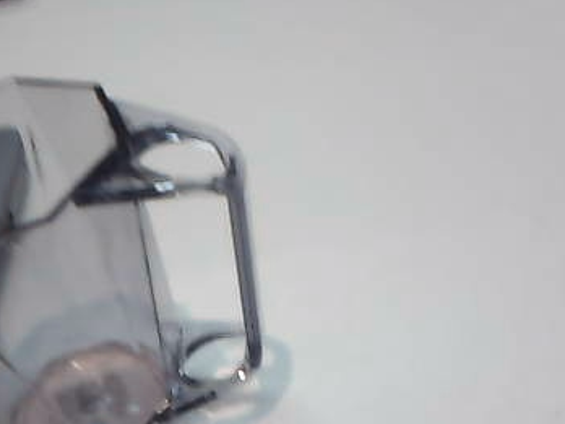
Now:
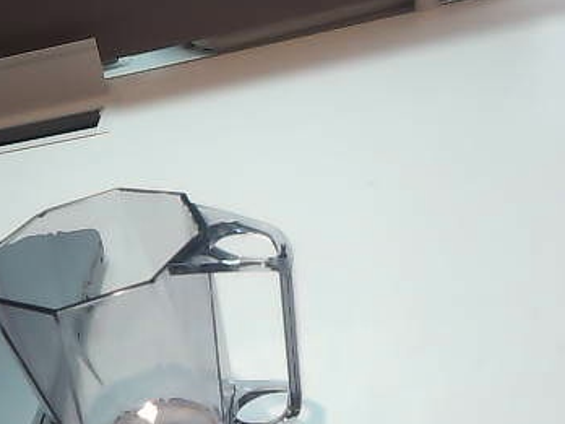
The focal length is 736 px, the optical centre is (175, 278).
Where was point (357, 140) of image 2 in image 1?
[327, 3]
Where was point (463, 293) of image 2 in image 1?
[456, 193]
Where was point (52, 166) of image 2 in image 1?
out of view
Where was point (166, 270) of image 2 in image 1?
[71, 202]
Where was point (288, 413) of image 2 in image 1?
[245, 365]
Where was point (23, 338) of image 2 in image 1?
out of view
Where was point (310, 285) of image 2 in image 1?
[273, 187]
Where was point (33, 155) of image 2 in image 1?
out of view
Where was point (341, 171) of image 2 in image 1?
[308, 42]
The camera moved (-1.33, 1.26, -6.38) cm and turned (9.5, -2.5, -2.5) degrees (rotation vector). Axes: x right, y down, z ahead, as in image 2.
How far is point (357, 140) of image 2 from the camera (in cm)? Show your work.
In image 1: (327, 3)
Lens distortion: small
Without the rotation = (327, 3) rotated by (-9.5, 2.5, 2.5) degrees = (362, 140)
Parallax in x = 362 - 357 = 5 px, too small to triangulate
Estimated depth ≈ 51.7 cm
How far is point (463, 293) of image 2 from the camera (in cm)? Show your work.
In image 1: (456, 193)
Lens distortion: small
Without the rotation = (456, 193) rotated by (-9.5, 2.5, 2.5) degrees = (493, 328)
Parallax in y = 328 - 293 = 35 px
Pixels from centre = 328 - 278 = 50 px
Depth = (focal length * move down - pixels from centre * move ahead) / parallax = (736 * 1.26 - 50 * (-6.38)) / 35 = (927.36 - (-319)) / 35 = 1246.36 / 35 = 35.6 cm
